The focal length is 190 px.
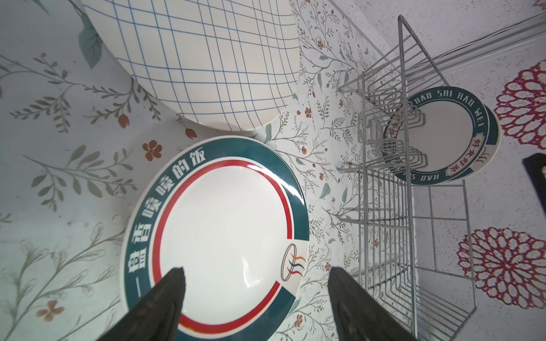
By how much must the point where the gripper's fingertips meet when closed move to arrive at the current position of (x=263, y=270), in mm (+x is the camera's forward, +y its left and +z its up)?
(125, -4, -59)

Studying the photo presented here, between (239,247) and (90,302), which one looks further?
(239,247)

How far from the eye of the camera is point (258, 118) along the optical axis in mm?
234

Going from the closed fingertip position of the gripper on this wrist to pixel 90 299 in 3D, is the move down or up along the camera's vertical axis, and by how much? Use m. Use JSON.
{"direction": "down", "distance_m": 0.040}

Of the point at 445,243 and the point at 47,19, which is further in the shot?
the point at 445,243

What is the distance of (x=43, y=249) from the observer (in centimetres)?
12.8

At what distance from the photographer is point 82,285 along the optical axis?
0.14m

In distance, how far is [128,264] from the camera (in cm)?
13.0

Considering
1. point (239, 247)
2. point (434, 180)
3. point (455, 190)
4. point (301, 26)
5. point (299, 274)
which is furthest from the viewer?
point (455, 190)

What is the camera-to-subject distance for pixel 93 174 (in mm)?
147

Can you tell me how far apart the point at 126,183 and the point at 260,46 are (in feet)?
0.71

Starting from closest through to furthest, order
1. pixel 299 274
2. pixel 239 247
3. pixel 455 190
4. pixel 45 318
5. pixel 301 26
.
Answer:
pixel 45 318
pixel 239 247
pixel 299 274
pixel 301 26
pixel 455 190

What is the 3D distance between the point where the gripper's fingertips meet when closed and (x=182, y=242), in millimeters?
107

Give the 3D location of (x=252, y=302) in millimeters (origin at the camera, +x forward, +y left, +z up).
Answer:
(204, 8, -134)

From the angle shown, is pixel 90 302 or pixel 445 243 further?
pixel 445 243

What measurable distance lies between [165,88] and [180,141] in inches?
1.82

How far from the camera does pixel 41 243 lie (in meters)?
0.13

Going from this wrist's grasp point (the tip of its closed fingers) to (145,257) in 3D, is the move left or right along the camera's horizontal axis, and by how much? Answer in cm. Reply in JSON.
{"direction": "left", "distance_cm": 8.5}

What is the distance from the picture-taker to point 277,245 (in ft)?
0.77

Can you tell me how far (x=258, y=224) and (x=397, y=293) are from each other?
0.44 metres

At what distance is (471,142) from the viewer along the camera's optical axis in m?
0.35

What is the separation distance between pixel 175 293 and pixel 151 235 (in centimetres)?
8.6

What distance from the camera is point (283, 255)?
0.23m

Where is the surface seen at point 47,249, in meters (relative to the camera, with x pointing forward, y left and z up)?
(0.130, 0.144, -0.052)

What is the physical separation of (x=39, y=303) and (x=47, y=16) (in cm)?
18.6

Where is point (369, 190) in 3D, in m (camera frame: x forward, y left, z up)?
(0.395, -0.227, -0.042)

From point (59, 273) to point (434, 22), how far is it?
783mm
